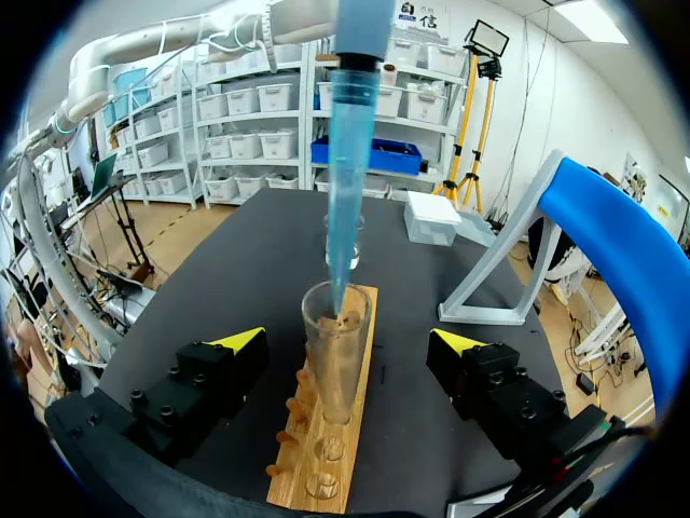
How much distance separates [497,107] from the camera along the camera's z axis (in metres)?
1.544

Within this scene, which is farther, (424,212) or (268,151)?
(268,151)

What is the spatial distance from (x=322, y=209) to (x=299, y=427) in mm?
483

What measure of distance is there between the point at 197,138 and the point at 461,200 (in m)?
2.703

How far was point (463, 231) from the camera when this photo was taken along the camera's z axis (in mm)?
461

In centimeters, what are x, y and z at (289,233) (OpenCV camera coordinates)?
(-12.6, -3.8, 46.7)

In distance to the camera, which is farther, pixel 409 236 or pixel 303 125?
pixel 303 125

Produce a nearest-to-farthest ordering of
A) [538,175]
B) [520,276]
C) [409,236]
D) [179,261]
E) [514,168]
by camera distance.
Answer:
[538,175] < [409,236] < [179,261] < [520,276] < [514,168]

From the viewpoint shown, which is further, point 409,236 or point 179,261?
point 179,261

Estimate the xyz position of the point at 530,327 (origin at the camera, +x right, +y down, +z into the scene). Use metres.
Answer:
(0.313, 0.130, 0.283)

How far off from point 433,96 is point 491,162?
1118 millimetres

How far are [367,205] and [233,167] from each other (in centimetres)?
216.9

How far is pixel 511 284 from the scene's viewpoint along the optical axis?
14.67 inches

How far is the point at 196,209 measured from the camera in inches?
83.15

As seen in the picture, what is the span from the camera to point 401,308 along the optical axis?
0.325 meters

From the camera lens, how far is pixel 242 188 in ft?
6.445

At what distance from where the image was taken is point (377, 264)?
1.322ft

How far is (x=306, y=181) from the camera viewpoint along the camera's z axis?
183.7 centimetres

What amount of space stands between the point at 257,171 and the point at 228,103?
0.804m

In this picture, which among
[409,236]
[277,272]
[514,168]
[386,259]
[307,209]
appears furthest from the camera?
[514,168]

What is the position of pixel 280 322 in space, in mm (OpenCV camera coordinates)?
(-94, 96, 291)

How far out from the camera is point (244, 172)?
6.980ft

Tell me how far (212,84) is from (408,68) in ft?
6.749
